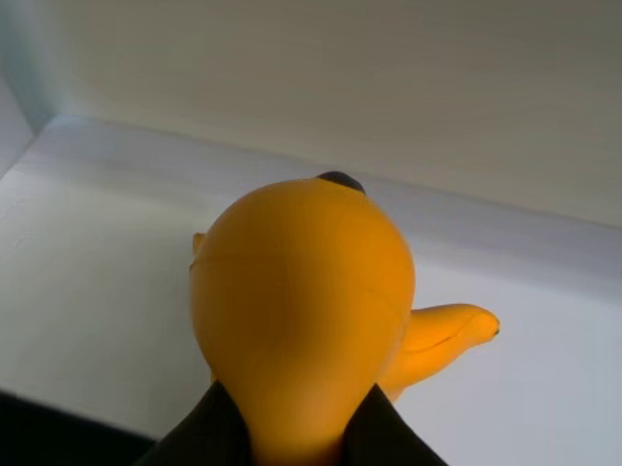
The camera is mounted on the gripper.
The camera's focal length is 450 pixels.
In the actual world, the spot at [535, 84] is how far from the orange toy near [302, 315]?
23 cm
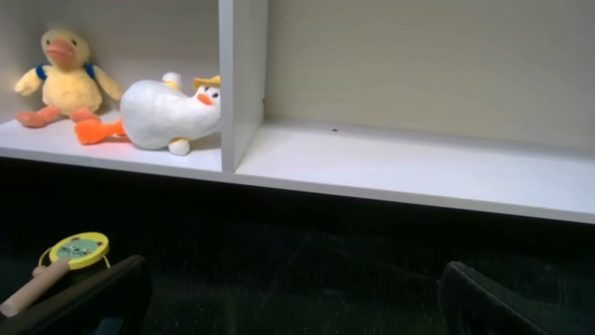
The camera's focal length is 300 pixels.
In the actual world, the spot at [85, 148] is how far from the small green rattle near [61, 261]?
12 cm
